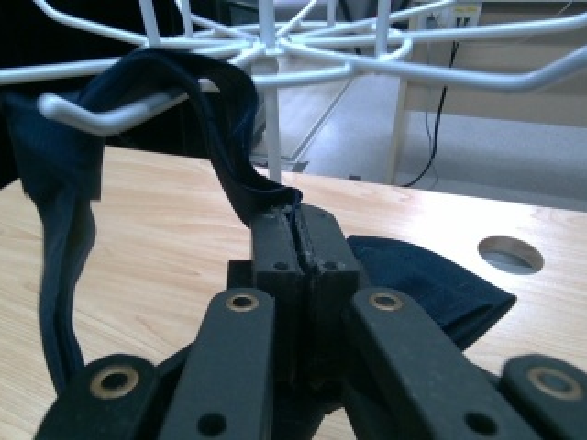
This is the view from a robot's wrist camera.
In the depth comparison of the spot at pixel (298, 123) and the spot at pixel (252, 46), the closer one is the spot at pixel (252, 46).
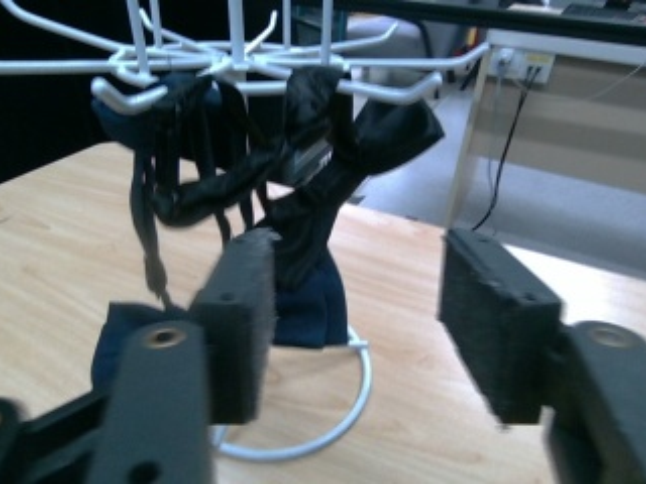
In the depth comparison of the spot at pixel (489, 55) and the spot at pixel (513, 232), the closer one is the spot at pixel (489, 55).
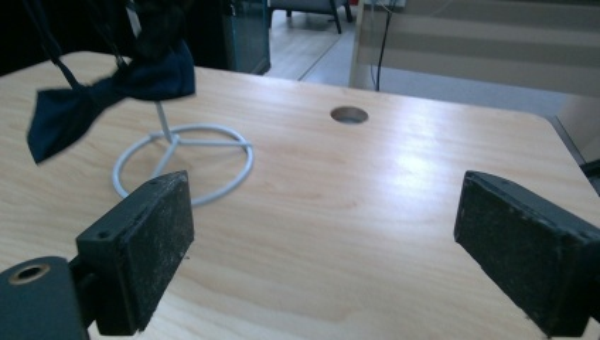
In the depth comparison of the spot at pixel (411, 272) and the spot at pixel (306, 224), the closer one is the spot at pixel (411, 272).
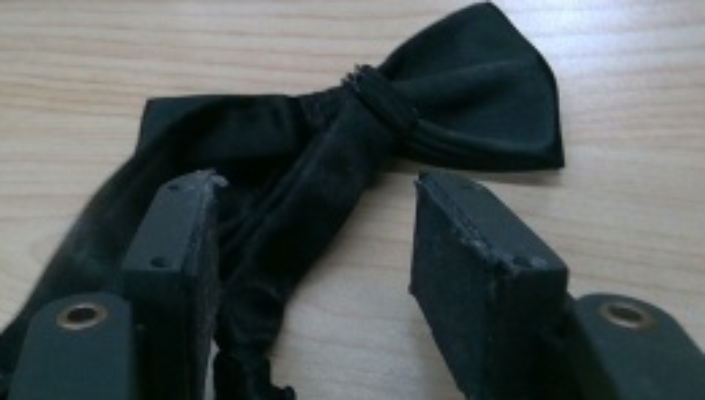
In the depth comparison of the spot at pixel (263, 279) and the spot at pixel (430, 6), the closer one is the spot at pixel (263, 279).
